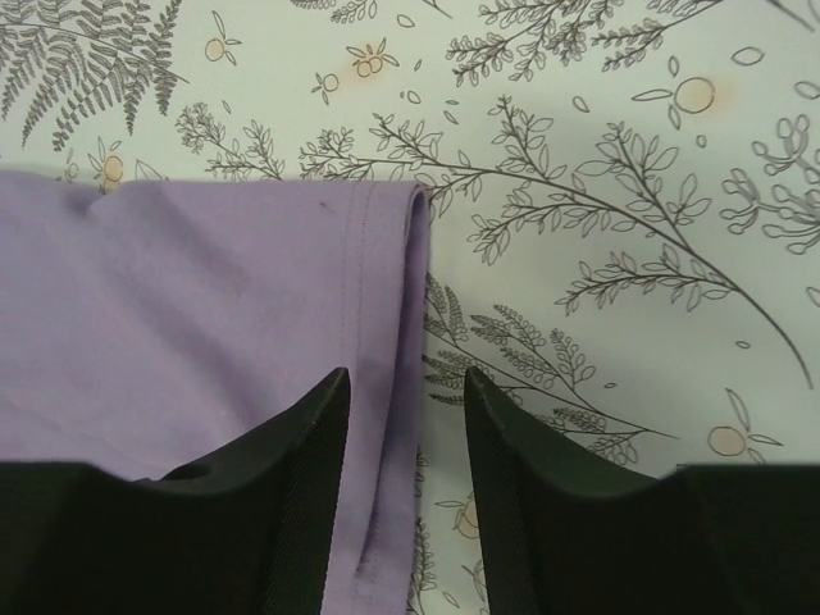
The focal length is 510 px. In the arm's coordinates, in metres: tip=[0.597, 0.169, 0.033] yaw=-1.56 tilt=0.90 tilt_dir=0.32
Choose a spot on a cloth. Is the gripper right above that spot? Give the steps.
Cloth: at (174, 310)
Going straight down, the gripper lands at: (417, 373)
Offset right in the image ≈ -0.102 m
Offset up in the image ≈ 0.019 m
Image right, in the arm's axes = (cos(yaw), sin(yaw)) = (cos(-1.56), sin(-1.56)) = (0.011, -1.000)
Image up, in the arm's axes = (-sin(yaw), cos(yaw)) = (1.000, 0.011)
Move = offset right × image right + offset up × image up = -0.102 × (0.011, -1.000) + 0.019 × (1.000, 0.011) = (0.018, 0.102) m
Goal = tip + move = (0.597, 0.169) + (0.018, 0.102) = (0.615, 0.271) m
Distance to move = √(0.018² + 0.102²) = 0.104 m
Lined up (within 0.02 m)? 0.104 ≥ 0.02, so no
